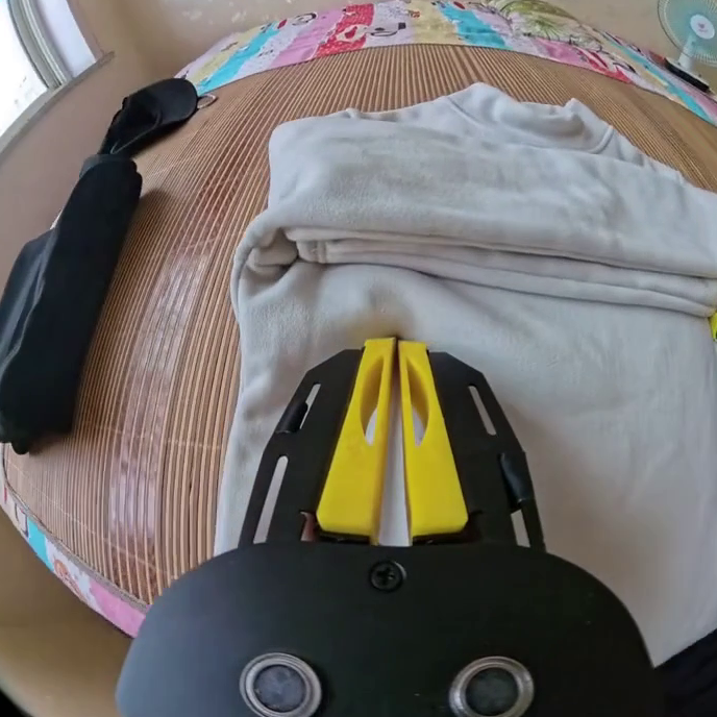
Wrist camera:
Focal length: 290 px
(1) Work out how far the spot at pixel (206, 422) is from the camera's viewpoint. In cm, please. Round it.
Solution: 24 centimetres.
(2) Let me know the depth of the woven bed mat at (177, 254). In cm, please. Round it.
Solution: 32 centimetres.
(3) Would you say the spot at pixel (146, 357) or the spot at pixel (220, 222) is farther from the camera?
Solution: The spot at pixel (220, 222).
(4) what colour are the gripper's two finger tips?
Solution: bright yellow
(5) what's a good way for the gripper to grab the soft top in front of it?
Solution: pinch a folded edge gently
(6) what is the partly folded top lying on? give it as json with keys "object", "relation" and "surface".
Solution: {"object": "partly folded top", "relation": "on", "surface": "woven slatted mat"}
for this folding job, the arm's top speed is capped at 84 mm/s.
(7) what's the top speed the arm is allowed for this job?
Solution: the arm's speed is capped at 84 mm/s.
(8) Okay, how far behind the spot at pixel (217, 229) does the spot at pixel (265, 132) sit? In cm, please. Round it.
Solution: 7 centimetres.
